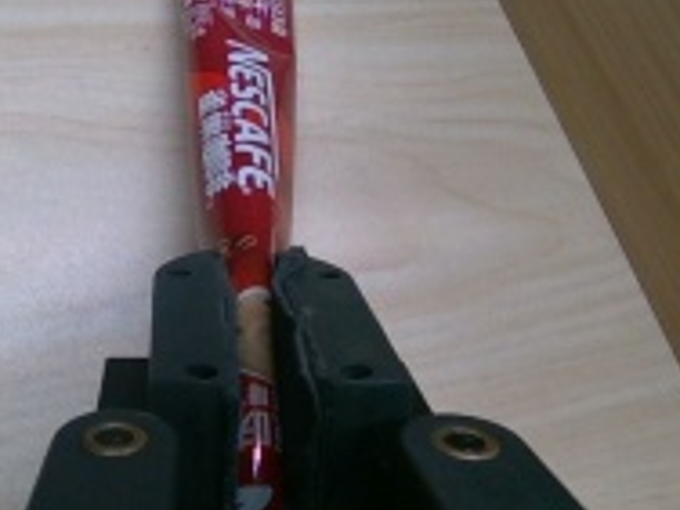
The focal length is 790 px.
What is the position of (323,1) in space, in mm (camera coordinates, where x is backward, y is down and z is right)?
(-172, -54, -4)

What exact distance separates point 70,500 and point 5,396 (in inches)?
2.41

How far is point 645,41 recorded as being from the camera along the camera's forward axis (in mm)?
152

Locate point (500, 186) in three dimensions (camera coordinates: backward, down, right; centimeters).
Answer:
(-16.1, -1.3, 3.0)

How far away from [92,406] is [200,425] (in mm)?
49

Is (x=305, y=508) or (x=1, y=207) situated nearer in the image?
(x=305, y=508)

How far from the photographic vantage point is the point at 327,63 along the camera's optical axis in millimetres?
164

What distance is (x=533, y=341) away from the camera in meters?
0.145

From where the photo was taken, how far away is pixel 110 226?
0.427ft

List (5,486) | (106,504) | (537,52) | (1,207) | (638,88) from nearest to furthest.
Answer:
(106,504) < (5,486) < (1,207) < (638,88) < (537,52)

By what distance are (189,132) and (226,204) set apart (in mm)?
47

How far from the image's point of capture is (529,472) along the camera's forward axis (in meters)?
0.068

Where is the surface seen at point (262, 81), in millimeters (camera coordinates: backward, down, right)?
(-128, -28, -13)

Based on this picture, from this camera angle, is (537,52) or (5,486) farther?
(537,52)

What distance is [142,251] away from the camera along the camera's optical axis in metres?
0.130

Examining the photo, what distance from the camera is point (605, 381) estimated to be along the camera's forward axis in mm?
145

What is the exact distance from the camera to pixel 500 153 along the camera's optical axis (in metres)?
0.165

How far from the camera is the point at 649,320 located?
155 mm

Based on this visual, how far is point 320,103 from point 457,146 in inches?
1.11

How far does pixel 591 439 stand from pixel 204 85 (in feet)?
0.282

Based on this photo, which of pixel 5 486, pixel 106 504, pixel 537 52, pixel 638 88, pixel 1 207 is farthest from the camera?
pixel 537 52

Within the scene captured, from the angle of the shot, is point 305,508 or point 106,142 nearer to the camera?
point 305,508
